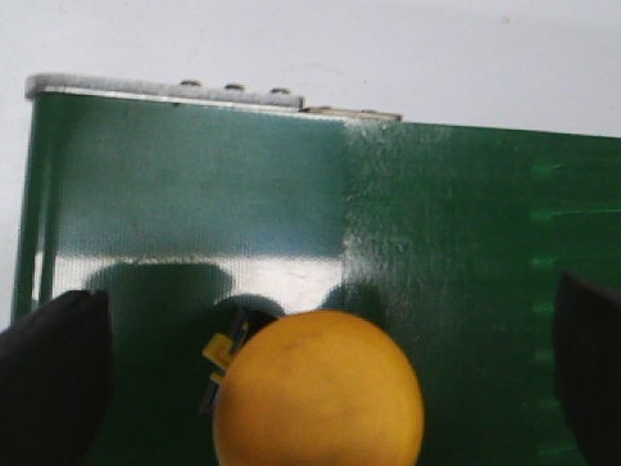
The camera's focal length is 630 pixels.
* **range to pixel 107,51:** 25.0 centimetres
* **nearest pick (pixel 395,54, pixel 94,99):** pixel 94,99
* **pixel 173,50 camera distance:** 25.5 centimetres
